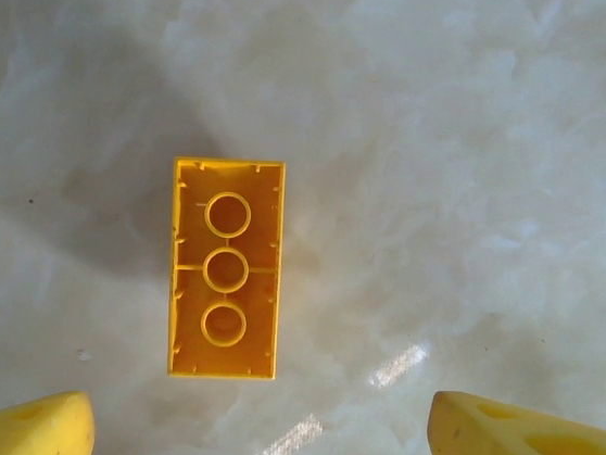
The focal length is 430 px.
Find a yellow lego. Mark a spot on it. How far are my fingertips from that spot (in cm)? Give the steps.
Where the fingertips would meet: at (262, 413), depth ≈ 9.3 cm
Yellow lego: at (227, 201), depth ≈ 12.5 cm
Forward = object depth - fingertip depth = 12.5 - 9.3 = 3.2 cm
Right of the fingertips ≈ -1.0 cm
Down from the fingertips ≈ -5.0 cm
Total distance = √(forward² + right² + down²) = √(3.2² + (-1.0)² + (-5.0)²) = 6.0 cm
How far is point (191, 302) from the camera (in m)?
0.127
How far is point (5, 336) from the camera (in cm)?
14.5
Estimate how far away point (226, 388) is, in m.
0.149
